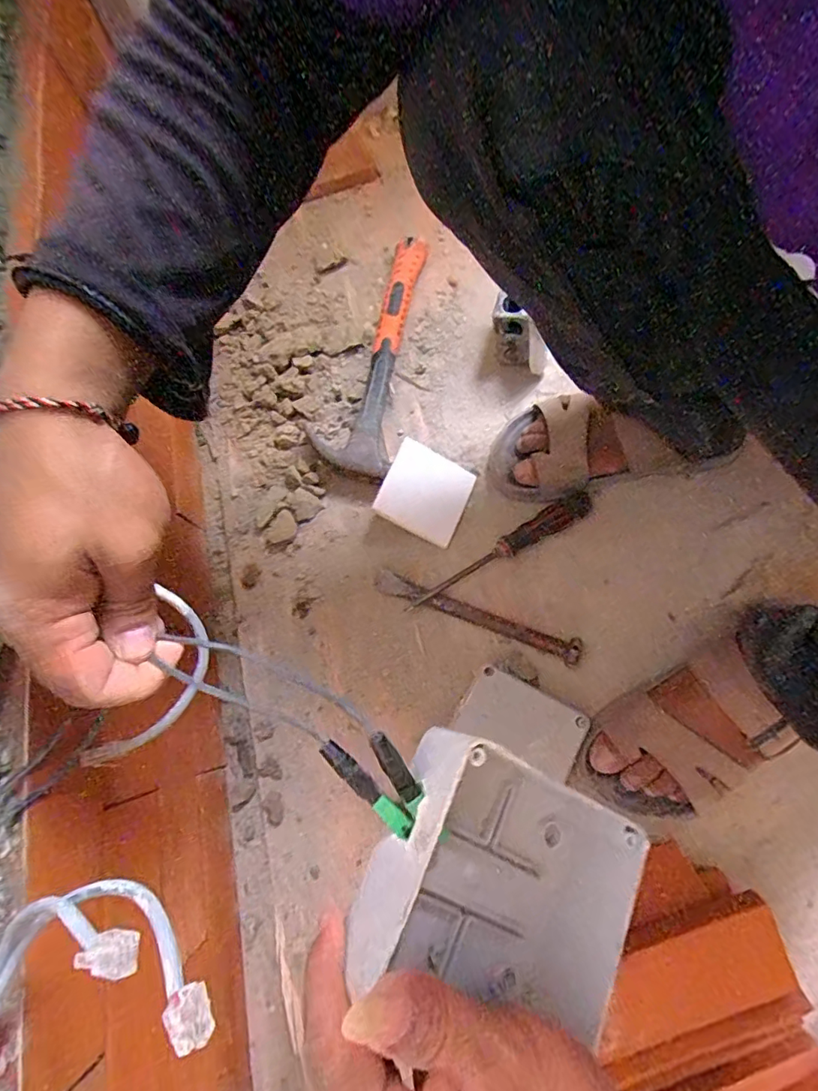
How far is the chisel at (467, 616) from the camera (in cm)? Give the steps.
Edge pixels: (377, 577), (582, 656)
Actual size parallel to the image plane ≈ 21.0 cm
Size in pixels = √((582 − 377)² + (656 − 577)²) = 220 px
Focal length ≈ 510 px
Depth = focal length × actual size / size in pixels = 510 × 21.0 / 220 = 48.7 cm
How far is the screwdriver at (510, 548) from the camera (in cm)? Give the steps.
Edge pixels: (412, 602), (592, 506)
Actual size parallel to the image plane ≈ 20.0 cm
Size in pixels = √((592 − 412)² + (602 − 506)²) = 204 px
Depth = focal length × actual size / size in pixels = 510 × 20.0 / 204 = 50.0 cm
